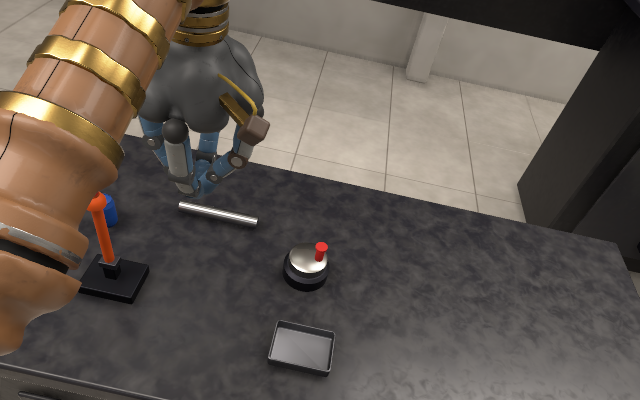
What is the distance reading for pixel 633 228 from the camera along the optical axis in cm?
242.3

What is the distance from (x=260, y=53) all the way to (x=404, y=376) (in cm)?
333.4

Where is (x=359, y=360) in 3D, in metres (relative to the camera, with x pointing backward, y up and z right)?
(-1.061, -0.370, 0.091)

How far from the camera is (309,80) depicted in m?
3.685

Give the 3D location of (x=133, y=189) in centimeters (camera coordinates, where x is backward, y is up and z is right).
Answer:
(-132.7, 3.0, -53.8)

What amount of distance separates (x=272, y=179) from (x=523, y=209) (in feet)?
6.815

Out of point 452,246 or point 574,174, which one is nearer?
point 452,246

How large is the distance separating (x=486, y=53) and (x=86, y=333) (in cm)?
379.1

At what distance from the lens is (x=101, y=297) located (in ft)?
3.493

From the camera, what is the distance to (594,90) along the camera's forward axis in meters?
2.414

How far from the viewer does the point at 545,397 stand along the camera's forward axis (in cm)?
106.9

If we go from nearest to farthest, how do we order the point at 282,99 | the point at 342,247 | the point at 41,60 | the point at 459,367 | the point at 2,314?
1. the point at 2,314
2. the point at 41,60
3. the point at 459,367
4. the point at 342,247
5. the point at 282,99

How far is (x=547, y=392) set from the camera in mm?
1079

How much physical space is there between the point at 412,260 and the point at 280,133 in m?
1.997

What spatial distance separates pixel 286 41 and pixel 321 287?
334.2cm

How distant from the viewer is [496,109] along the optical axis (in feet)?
12.576

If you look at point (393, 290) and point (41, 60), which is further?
point (393, 290)

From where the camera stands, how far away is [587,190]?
2.358m

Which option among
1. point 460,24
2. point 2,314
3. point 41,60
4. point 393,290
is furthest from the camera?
point 460,24

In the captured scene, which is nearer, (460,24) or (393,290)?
(393,290)

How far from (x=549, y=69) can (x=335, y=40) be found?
1838mm

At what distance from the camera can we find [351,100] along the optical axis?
11.716ft

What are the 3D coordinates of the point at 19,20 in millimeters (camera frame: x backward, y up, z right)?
(-3631, 1417, -2372)
